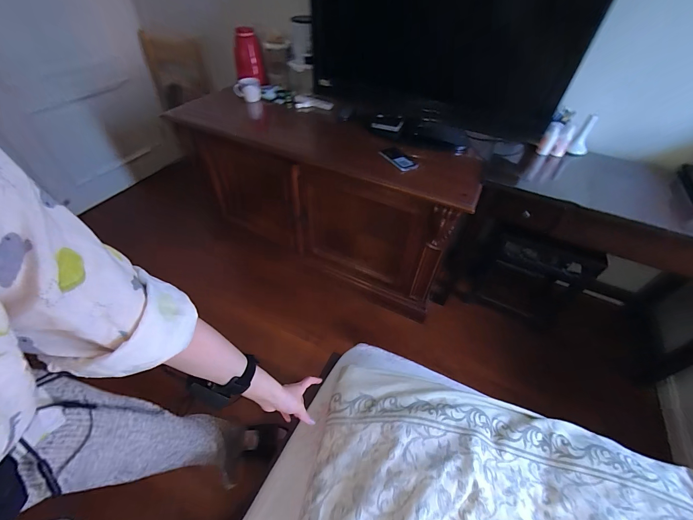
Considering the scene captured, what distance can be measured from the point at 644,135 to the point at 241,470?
211.0cm

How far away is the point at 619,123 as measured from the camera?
127.4 centimetres

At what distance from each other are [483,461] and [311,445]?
323mm

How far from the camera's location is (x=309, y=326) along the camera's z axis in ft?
5.799

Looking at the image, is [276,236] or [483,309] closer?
[483,309]

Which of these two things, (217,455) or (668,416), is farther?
(668,416)

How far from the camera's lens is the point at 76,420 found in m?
0.455

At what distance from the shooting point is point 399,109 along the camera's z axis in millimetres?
1387

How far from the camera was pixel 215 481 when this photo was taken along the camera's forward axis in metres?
1.078

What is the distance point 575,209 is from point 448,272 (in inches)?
26.85

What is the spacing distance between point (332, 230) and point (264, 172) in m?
0.414

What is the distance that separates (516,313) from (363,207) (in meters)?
0.931

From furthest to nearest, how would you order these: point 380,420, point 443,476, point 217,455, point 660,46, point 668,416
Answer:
point 668,416, point 660,46, point 217,455, point 380,420, point 443,476

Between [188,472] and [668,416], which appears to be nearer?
[188,472]

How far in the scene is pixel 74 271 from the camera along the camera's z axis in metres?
0.232

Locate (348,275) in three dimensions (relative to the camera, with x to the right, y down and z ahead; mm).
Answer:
(10, 79, 1567)

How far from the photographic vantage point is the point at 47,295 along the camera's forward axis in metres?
0.211

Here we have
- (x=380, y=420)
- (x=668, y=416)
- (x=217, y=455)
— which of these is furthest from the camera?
(x=668, y=416)

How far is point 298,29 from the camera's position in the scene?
4.250ft

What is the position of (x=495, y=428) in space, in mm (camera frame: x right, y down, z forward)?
(296, 334, 589)

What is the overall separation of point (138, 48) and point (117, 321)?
242.4cm

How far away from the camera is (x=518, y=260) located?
138.2cm

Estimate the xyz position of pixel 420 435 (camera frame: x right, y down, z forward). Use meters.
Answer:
(0.136, 0.323, 0.546)
